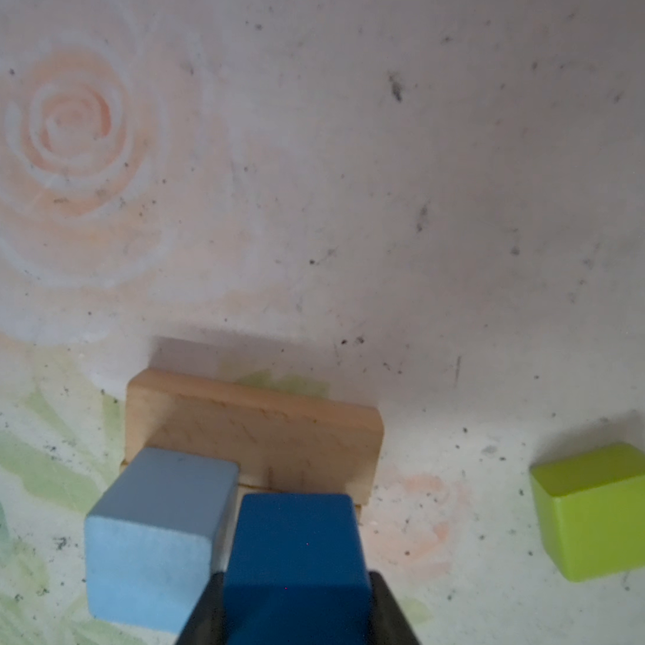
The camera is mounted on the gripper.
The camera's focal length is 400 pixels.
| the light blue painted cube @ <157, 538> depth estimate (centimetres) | 9 |
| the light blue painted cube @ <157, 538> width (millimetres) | 30 |
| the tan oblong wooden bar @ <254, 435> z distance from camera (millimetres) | 115 |
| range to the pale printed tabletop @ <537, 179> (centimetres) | 10 |
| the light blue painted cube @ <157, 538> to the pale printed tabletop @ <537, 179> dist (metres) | 0.13 |
